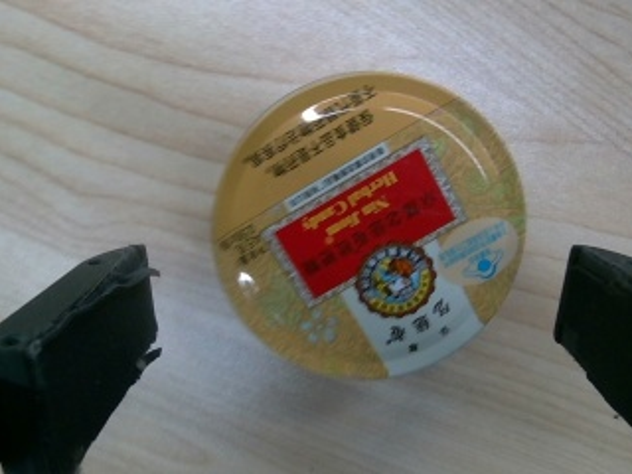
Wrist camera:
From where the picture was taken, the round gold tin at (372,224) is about 3.7 in away.
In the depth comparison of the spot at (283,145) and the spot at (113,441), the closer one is the spot at (283,145).
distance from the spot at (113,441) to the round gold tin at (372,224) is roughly 4.2 in
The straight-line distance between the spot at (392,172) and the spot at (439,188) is 0.4 in.
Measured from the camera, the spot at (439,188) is 3.7 in away.
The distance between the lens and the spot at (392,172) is 3.6 in.
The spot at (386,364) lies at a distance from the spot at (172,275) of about 2.5 in.
